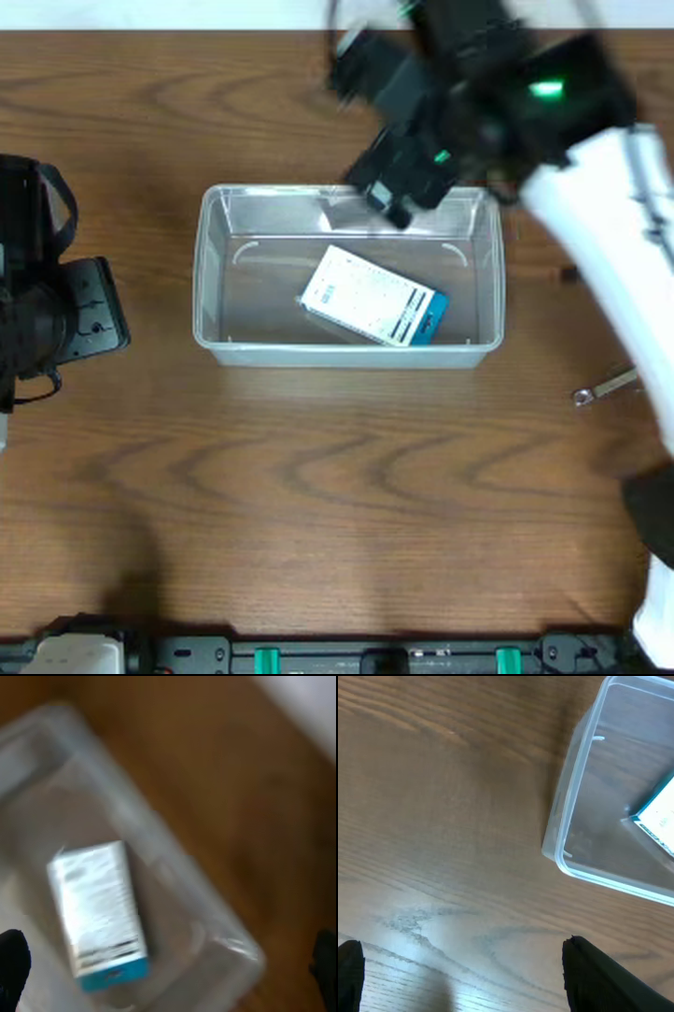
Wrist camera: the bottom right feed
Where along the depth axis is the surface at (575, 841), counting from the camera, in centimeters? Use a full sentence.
The surface at (575, 841) has a depth from the camera of 36.5 cm.
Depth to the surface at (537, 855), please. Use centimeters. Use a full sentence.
The surface at (537, 855) appears at a camera distance of 35.9 cm.
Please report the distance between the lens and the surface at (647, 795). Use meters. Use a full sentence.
The depth of the surface at (647, 795) is 0.377 m.
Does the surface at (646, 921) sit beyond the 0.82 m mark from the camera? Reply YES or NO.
NO
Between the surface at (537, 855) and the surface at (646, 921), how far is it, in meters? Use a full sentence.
The surface at (646, 921) and the surface at (537, 855) sit about 0.155 m from each other.
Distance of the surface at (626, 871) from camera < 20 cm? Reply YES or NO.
NO
